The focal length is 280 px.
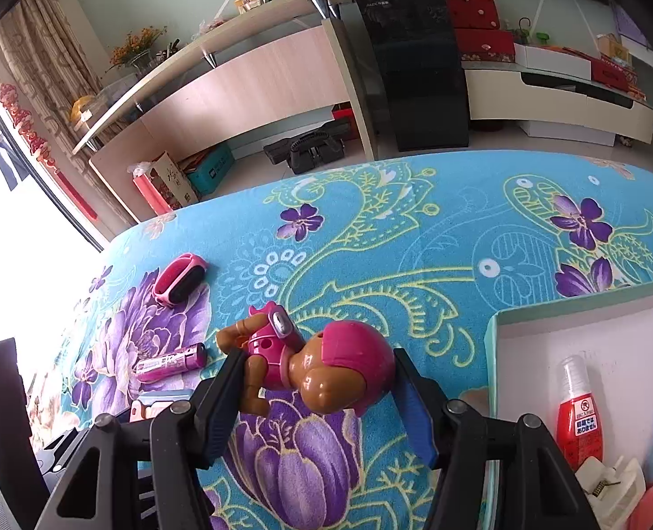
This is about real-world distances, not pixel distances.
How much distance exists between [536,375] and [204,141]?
5.411 feet

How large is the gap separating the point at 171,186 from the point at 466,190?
1.377 metres

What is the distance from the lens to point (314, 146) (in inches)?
38.20

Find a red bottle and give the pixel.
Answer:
(578,406)

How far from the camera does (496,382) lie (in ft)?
0.305

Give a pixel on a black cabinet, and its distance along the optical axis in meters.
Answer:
(416, 63), 0.783 meters

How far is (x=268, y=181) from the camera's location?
1264mm

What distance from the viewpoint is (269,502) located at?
108mm

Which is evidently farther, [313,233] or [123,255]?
[123,255]

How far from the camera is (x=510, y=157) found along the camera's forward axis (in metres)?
0.216

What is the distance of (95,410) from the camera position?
177mm

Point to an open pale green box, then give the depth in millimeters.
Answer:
[493, 332], 107 millimeters

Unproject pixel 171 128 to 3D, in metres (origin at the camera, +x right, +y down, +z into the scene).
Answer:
(-0.873, -0.802, 1.250)

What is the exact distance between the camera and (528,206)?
6.85 inches

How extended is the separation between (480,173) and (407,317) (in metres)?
0.158

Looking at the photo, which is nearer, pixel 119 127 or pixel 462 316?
pixel 462 316

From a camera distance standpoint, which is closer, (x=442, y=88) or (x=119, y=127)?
(x=442, y=88)

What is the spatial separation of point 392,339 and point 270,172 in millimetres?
1315

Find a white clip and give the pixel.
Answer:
[610, 490]

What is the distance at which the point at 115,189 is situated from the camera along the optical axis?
105.9 centimetres

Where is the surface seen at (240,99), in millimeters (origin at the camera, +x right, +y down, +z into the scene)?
(-412, -827, 1136)
